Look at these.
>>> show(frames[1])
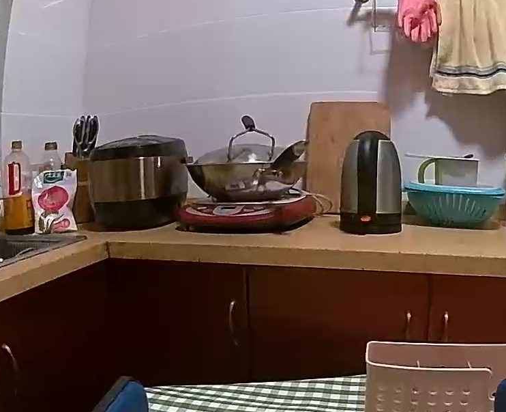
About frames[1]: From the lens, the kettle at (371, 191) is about 35.8 inches away.
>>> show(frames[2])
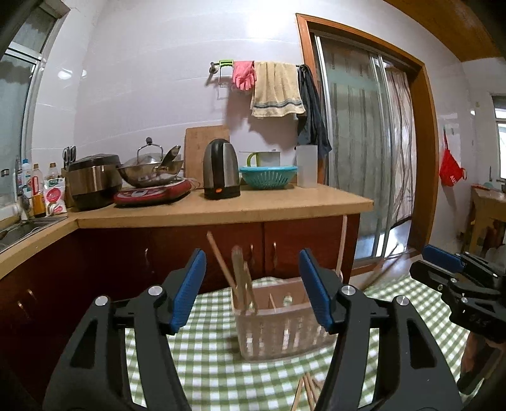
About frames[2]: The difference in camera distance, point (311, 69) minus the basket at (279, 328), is 30.2 inches.
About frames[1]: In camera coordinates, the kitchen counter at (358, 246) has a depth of 31.6 inches.
